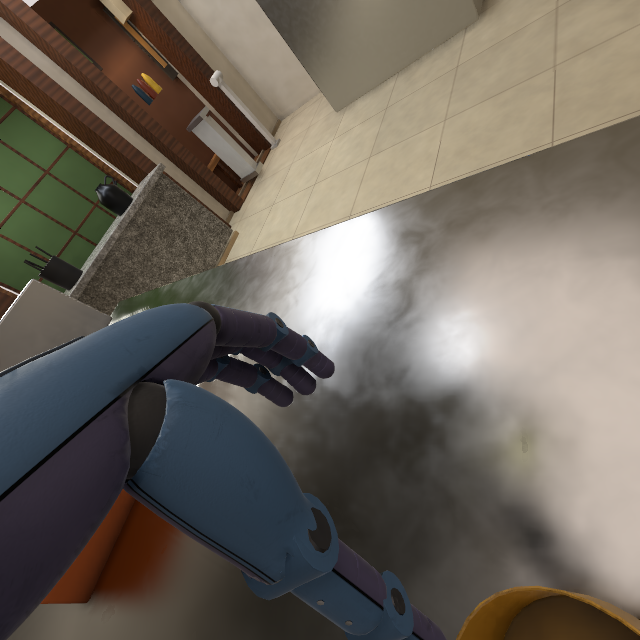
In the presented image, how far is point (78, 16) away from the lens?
3.360m

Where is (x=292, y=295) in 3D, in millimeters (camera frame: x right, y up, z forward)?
(-52, 47, 658)

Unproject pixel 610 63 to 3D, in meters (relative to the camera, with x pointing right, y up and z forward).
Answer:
(1.344, 1.187, 1.597)

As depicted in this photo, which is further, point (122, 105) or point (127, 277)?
point (122, 105)

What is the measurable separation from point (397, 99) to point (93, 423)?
3.400 m

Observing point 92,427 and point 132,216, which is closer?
point 92,427

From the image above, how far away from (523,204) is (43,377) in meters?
0.486

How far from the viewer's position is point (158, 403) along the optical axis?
0.264 feet

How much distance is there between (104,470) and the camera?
0.065 metres

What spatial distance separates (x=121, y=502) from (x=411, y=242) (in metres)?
0.689

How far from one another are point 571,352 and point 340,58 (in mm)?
3701

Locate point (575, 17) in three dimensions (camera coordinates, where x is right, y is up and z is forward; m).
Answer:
(1.417, 1.677, 1.914)

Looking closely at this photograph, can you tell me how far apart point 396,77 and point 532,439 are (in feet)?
11.880

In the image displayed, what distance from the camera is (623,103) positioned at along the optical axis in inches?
57.01

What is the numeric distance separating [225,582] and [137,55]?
4.958m

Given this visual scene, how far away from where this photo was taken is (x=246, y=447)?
8.5 centimetres

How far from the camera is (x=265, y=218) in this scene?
11.295ft

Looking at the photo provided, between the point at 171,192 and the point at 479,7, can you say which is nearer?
the point at 479,7

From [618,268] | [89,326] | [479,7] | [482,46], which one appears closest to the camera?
[618,268]

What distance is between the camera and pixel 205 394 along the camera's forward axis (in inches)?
3.47

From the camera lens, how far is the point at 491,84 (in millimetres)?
2111

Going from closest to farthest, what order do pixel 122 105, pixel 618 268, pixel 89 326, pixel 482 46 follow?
pixel 618 268, pixel 89 326, pixel 482 46, pixel 122 105

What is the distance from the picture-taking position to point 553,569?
0.246 metres
